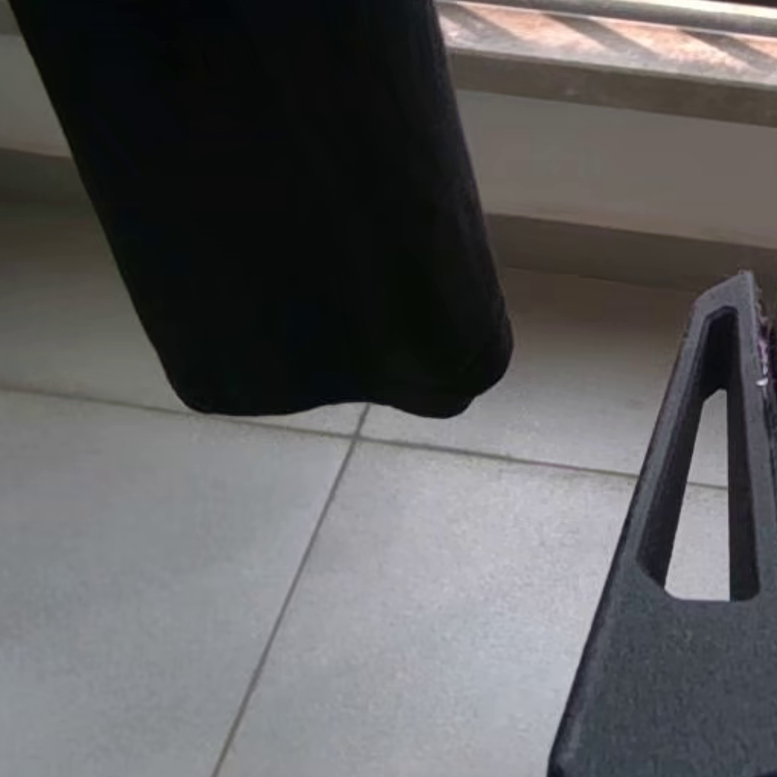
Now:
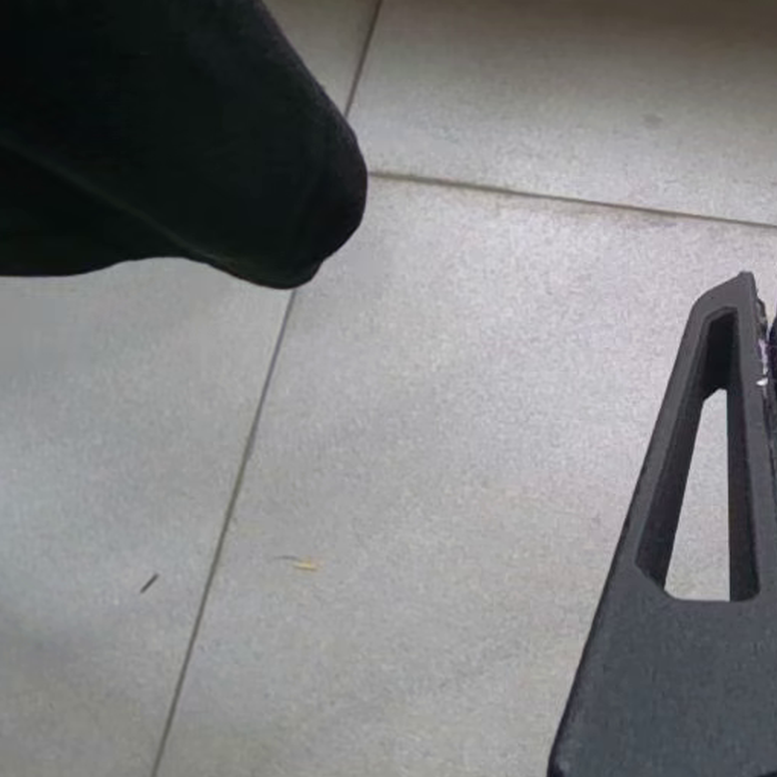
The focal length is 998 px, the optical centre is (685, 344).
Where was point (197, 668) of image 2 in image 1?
out of view
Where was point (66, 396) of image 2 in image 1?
[88, 630]
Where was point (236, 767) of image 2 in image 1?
out of view
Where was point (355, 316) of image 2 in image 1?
[367, 561]
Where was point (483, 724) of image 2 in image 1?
out of view
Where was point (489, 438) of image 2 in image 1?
[482, 671]
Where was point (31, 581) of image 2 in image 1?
out of view
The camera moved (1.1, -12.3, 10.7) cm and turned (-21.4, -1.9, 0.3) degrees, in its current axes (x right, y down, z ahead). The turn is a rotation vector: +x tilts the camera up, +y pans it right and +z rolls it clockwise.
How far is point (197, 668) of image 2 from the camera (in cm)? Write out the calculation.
Match in image 1: out of view, so can't triangulate
Estimated depth ≈ 73.0 cm
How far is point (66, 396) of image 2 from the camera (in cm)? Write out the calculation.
Match in image 1: (88, 630)
Lens distortion: small
With the camera's turn undone = (88, 630) rotated by (21.4, 1.9, -0.3) degrees = (152, 251)
Shift in y = 251 - 396 = -145 px
Pixels from centre = 251 - 344 = -93 px
Depth = (focal length * move down - pixels from centre * move ahead) / shift = (998 * (-12.3) - (-93) * 10.7) / (-145) = (-12275.4 - (-995.1)) / (-145) = -11280.3 / (-145) = 77.8 cm
